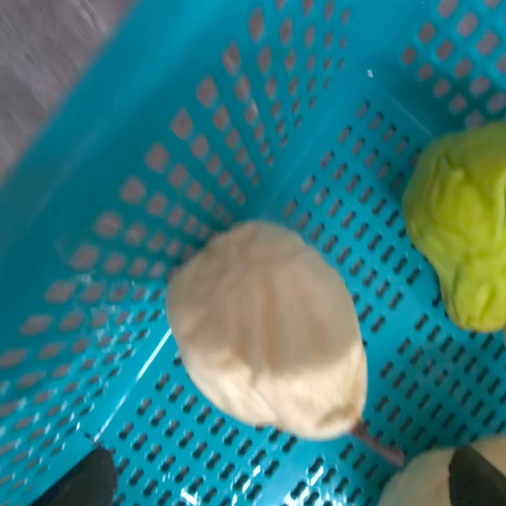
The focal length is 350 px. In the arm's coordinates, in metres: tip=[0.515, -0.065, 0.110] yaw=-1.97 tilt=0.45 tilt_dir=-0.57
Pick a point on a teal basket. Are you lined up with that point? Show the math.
Teal basket: pixel (269, 90)
Where the gripper would land: (279, 419)
Offset right in the picture ≈ -0.003 m
Offset up in the picture ≈ 0.106 m
Picture right, in the arm's axes = (cos(yaw), sin(yaw)) = (cos(-1.97), sin(-1.97)) = (-0.389, -0.921)
Picture up, in the arm's axes = (-sin(yaw), cos(yaw)) = (0.921, -0.389)
Move = offset right × picture right + offset up × picture up = -0.003 × (-0.389, -0.921) + 0.106 × (0.921, -0.389) = (0.099, -0.038) m
New position = tip + move = (0.515, -0.065) + (0.099, -0.038) = (0.614, -0.103) m
Distance to move = √(0.099² + (-0.038)²) = 0.106 m
Lined up (within 0.02 m)? 0.106 ≥ 0.02, so no
